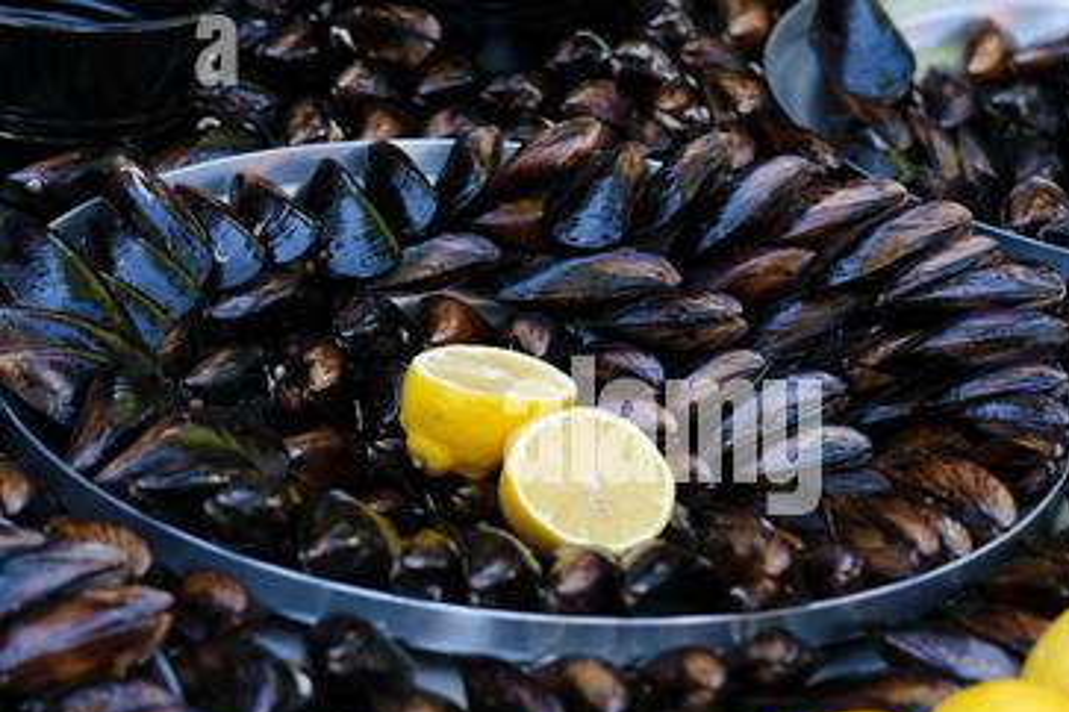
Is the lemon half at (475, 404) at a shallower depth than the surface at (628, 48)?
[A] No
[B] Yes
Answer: B
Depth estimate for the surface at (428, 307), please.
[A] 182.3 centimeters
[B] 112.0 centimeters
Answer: B
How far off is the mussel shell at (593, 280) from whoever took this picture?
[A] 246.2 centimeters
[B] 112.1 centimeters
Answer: B
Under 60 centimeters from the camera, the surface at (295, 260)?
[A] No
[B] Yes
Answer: A
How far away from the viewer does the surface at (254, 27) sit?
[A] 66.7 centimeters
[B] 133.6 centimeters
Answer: B
